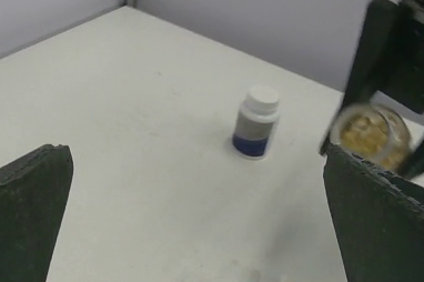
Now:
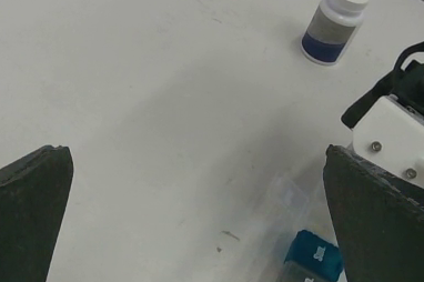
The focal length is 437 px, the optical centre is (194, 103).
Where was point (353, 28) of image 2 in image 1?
[272, 124]
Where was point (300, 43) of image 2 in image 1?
[230, 144]
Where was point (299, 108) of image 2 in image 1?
[237, 203]
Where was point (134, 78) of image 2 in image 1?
[81, 199]
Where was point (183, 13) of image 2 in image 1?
[122, 132]
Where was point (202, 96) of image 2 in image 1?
[147, 206]
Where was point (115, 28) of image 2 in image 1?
hidden
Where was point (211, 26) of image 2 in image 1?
[148, 140]
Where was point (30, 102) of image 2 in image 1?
out of view
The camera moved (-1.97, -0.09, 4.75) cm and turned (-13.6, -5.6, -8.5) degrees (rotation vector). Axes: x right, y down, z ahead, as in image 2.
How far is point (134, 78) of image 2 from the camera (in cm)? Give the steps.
Same point in image 1: (81, 199)
Lens distortion: small
With the camera's turn undone = (81, 199) rotated by (13.6, 5.6, 8.5) degrees = (122, 79)
Disparity in x = 122 - 134 = -12 px
Pixels from centre = 122 - 194 = -72 px
Depth = (focal length · move right - pixels from centre · move ahead) / disparity = (437 · (-1.97) - (-72) · 4.75) / (-12) = (-860.89 - (-342)) / (-12) = -518.89 / (-12) = 43.2 cm
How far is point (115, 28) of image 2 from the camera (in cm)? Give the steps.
Same point in image 1: hidden, so can't triangulate
Depth ≈ 47.6 cm
